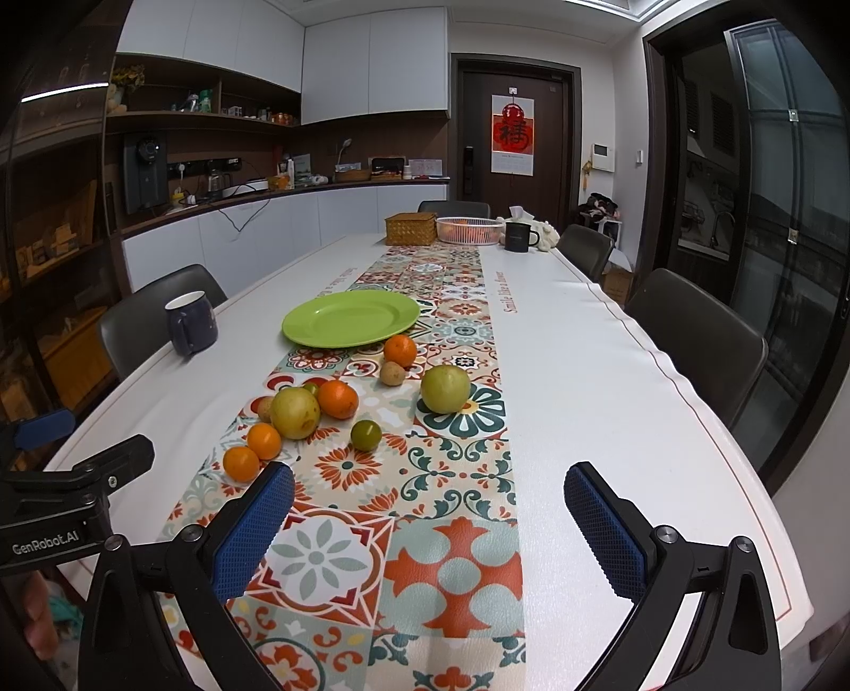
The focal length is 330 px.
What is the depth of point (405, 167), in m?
2.029
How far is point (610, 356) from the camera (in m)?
0.435
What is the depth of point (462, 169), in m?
2.178
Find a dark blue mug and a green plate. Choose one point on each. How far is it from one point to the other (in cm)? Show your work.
Dark blue mug: pixel (193, 329), depth ≈ 42.2 cm
Green plate: pixel (355, 318), depth ≈ 53.0 cm
Offset across the image ≈ 25.6 cm
Depth offset = 53.0 - 42.2 = 10.8 cm
Straight-line distance = sqrt(offset across the image^2 + depth offset^2) = sqrt(25.6^2 + 10.8^2) = 27.8 cm
